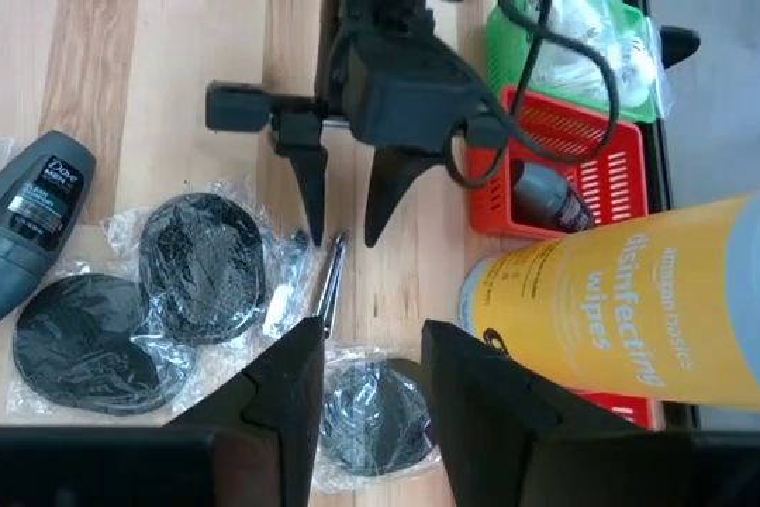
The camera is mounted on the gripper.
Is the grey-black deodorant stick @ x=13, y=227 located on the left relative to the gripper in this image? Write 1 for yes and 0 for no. 1
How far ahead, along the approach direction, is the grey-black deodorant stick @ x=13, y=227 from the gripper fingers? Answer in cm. 11.9cm
